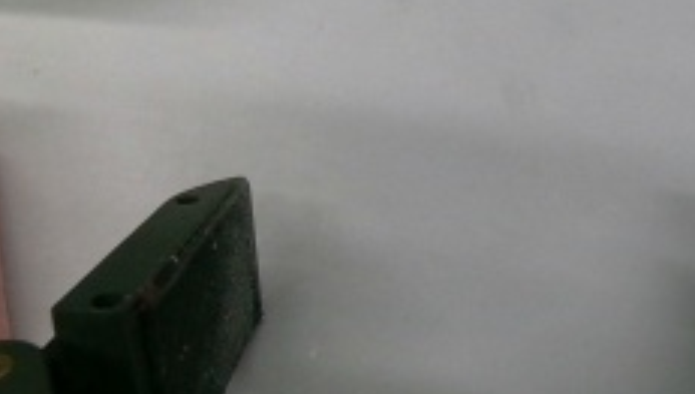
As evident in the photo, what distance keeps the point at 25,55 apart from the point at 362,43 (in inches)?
2.55

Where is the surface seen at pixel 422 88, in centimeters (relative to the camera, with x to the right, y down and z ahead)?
(1.4, -2.0, 12.1)

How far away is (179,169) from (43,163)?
2.4 centimetres

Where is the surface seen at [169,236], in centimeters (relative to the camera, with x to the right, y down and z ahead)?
(-1.9, 0.4, 7.5)

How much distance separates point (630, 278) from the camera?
10.0 centimetres

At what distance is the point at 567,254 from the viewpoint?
0.338ft

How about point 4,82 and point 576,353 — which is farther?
point 4,82

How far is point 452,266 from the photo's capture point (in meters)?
0.10

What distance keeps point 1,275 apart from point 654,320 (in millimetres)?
99

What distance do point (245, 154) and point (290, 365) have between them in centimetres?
3.9

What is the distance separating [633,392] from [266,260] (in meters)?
0.06

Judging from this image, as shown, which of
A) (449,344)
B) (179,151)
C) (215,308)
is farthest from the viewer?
(179,151)

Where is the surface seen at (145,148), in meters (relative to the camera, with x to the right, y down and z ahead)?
(-0.035, -0.009, 0.121)

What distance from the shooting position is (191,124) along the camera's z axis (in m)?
0.12

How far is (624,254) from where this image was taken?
10.2 cm

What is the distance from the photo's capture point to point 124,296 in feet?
0.21

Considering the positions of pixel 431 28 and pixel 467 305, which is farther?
pixel 431 28

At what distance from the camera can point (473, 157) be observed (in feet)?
0.37

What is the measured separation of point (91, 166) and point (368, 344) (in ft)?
0.19

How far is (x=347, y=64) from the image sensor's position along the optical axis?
126mm

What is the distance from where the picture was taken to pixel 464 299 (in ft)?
0.33

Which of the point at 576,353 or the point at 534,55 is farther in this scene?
the point at 534,55

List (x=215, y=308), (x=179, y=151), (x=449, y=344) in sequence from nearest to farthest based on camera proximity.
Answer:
1. (x=215, y=308)
2. (x=449, y=344)
3. (x=179, y=151)
